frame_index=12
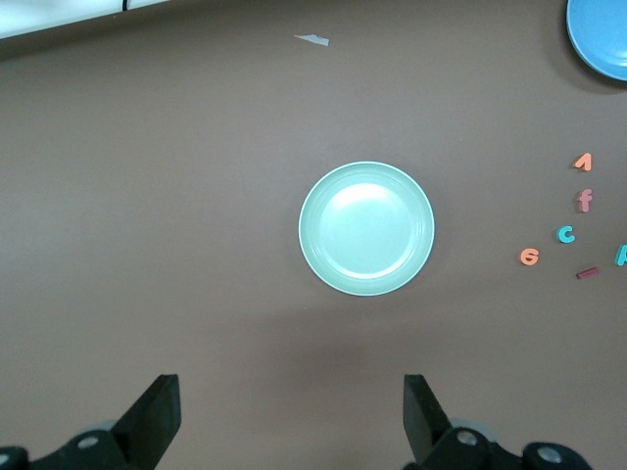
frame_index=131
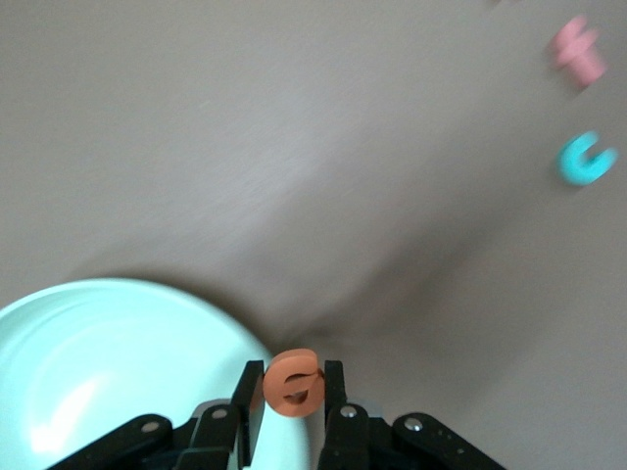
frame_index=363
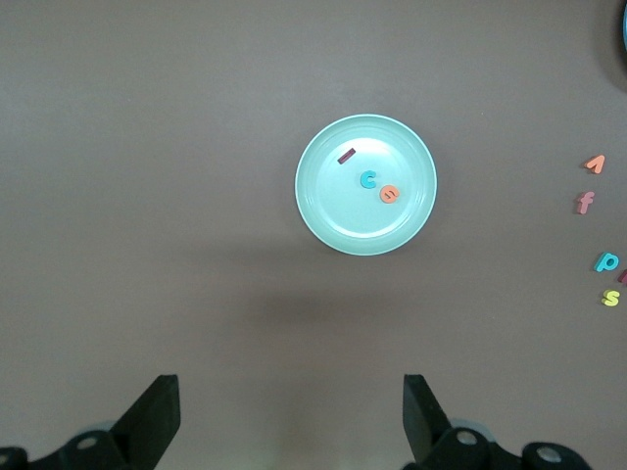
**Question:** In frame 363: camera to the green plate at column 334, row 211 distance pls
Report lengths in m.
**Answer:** 0.555 m

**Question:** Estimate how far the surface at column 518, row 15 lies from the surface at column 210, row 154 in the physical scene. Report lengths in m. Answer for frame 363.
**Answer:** 0.462 m

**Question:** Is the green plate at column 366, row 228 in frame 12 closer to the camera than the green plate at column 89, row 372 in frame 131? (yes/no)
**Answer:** no

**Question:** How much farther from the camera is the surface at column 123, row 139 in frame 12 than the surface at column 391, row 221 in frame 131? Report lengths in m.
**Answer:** 0.383 m

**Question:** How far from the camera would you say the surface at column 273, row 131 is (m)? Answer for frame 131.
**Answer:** 0.206 m

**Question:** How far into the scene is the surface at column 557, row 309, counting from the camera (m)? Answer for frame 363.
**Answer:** 0.583 m

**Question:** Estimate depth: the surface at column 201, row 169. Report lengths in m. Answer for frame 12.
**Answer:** 0.588 m

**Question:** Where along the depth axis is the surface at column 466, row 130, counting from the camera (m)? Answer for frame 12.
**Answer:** 0.559 m

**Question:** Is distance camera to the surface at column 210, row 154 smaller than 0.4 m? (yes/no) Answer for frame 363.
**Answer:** no

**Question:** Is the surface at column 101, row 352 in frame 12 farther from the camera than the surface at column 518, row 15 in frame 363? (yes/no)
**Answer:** yes

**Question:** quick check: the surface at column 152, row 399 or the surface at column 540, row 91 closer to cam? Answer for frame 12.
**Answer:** the surface at column 152, row 399

